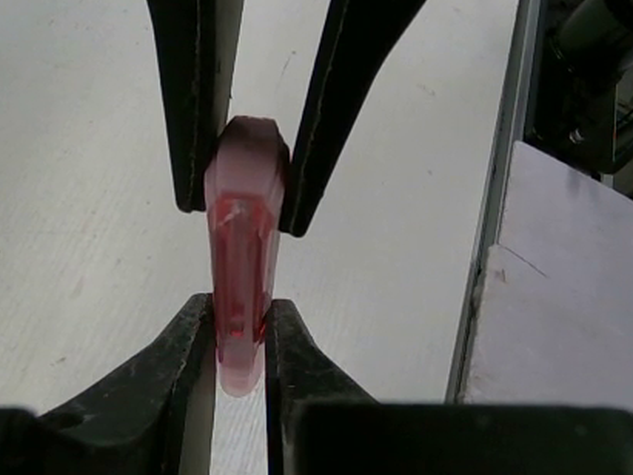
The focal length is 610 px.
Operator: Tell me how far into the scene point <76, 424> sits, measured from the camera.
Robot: I'd say 7.0 cm.
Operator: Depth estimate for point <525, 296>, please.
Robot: 39.7 cm.
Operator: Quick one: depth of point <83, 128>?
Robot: About 33.6 cm.
